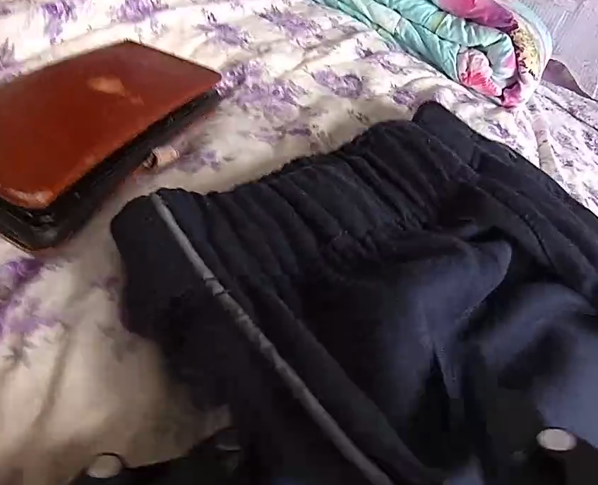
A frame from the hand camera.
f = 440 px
1. Looking at this photo, what's the depth of the spot at pixel column 329, row 474? Give it in meters.
0.083 m
2. distance from camera to the spot at pixel column 367, row 428? Give it in meters.
0.087 m
3. Is it more than 0.2 m from the camera to the spot at pixel column 43, row 201? Reply YES or NO.
NO
